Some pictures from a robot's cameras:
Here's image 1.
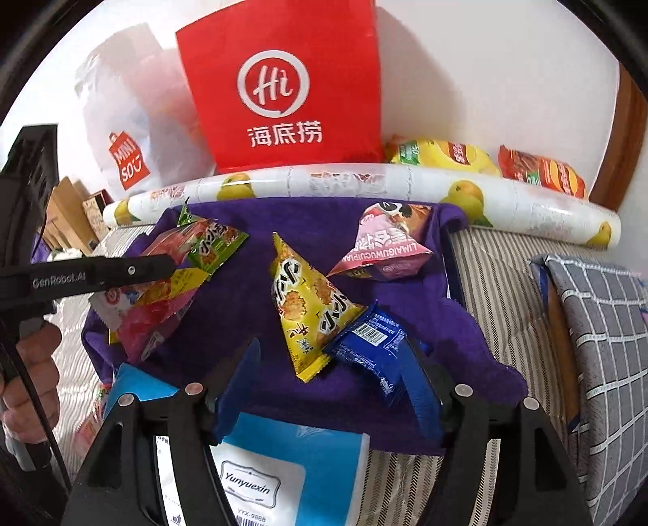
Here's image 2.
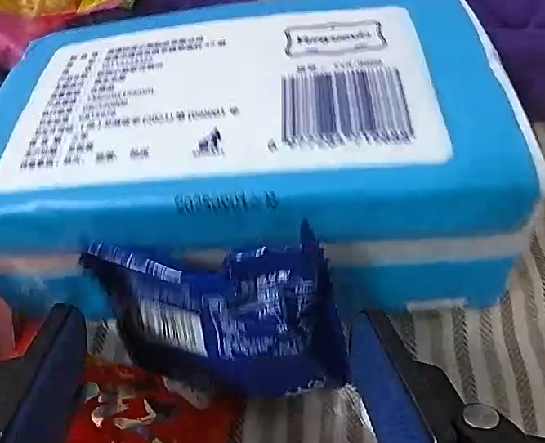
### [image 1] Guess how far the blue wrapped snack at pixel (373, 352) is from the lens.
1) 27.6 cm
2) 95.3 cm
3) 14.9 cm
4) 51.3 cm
3

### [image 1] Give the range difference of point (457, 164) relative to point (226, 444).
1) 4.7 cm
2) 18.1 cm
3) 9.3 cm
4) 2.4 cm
2

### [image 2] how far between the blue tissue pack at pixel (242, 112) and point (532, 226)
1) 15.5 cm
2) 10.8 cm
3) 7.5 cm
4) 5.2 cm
3

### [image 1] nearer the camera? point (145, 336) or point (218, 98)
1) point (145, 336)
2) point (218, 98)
1

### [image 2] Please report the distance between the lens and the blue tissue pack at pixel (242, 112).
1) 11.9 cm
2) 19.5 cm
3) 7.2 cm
1

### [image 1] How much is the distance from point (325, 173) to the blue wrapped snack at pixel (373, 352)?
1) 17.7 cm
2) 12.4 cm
1

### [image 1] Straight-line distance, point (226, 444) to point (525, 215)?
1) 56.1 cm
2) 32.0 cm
2

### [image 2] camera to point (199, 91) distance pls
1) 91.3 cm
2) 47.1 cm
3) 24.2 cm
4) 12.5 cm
4

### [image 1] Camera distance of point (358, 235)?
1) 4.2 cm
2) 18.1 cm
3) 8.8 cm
2

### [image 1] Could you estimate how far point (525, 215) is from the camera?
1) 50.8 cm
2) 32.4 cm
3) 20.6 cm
3

